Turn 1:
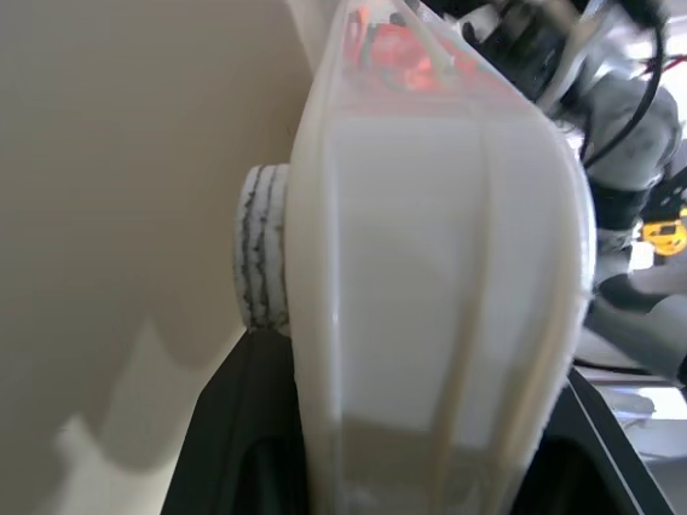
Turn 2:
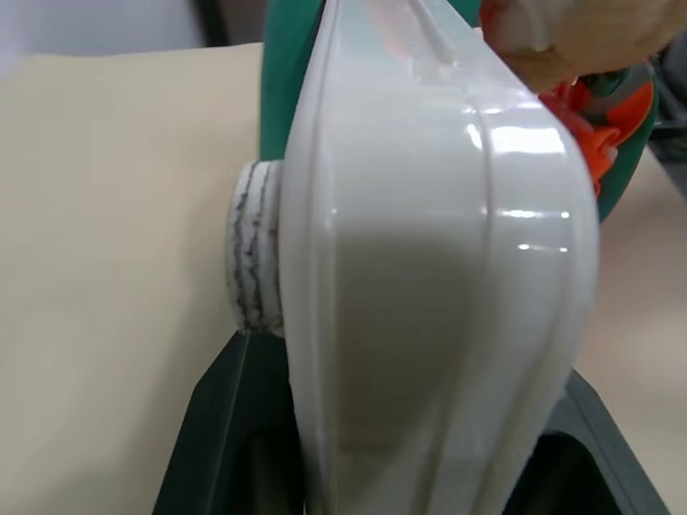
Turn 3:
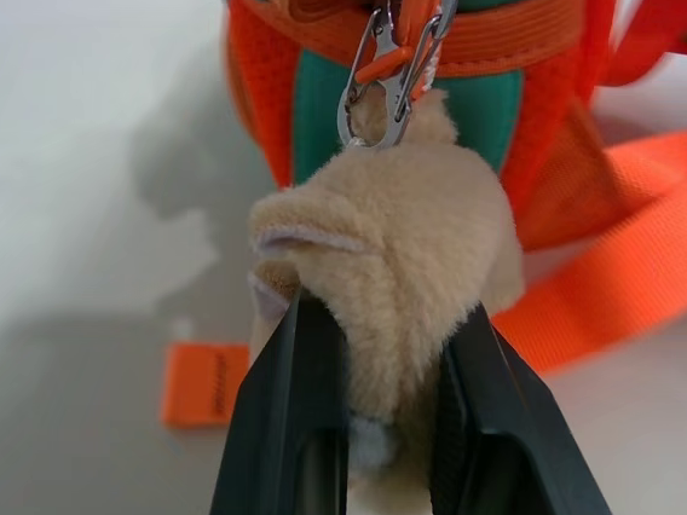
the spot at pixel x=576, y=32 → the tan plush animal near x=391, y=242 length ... 7 cm
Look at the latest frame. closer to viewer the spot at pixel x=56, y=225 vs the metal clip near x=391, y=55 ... the metal clip near x=391, y=55
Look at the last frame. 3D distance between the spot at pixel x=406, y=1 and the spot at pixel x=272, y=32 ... 4 cm
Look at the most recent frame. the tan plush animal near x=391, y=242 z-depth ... 7 cm
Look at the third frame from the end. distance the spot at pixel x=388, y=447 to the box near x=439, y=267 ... 2 cm
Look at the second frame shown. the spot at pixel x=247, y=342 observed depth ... 7 cm
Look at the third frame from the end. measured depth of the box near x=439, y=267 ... 6 cm
